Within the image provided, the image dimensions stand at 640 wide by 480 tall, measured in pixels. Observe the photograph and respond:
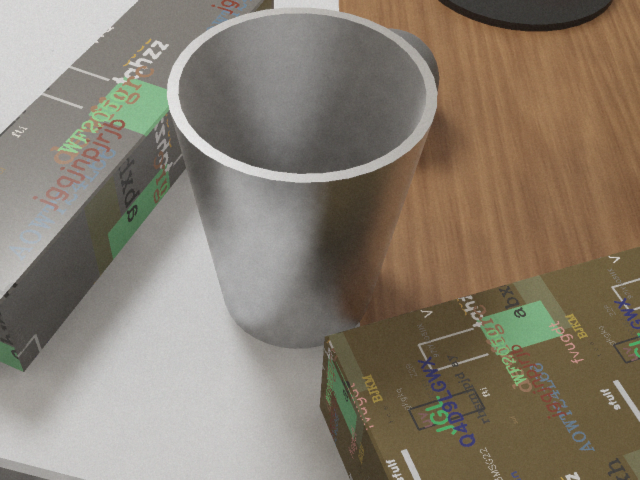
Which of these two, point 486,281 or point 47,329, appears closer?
point 47,329

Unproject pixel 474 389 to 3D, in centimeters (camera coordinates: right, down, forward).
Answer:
(4.2, 4.0, 24.1)

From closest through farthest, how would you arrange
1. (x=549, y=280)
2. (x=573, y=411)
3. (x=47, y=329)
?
(x=573, y=411), (x=549, y=280), (x=47, y=329)

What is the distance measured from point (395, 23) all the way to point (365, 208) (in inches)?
7.93

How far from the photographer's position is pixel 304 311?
27.5 centimetres

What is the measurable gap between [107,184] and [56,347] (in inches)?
2.20

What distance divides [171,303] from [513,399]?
12.4cm

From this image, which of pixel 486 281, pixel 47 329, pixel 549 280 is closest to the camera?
pixel 549 280

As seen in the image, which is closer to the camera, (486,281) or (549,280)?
(549,280)

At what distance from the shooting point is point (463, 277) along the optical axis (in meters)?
0.318

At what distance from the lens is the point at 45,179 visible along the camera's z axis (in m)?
0.292

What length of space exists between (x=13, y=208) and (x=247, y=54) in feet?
0.292

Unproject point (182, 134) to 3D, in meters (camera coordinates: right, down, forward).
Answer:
(-0.036, -0.027, 0.232)

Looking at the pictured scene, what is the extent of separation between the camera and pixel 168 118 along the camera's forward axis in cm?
31.9

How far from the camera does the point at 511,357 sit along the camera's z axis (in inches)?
9.78

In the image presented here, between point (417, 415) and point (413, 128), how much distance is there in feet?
0.265

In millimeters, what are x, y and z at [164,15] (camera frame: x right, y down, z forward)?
(-61, -88, 353)

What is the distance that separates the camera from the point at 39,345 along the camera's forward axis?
0.948 feet

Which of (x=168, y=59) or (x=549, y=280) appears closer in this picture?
(x=549, y=280)

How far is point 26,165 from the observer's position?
29.6 centimetres

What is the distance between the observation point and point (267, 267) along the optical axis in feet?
0.840

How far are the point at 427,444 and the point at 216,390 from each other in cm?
8.2

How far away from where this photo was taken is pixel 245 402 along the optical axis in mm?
282
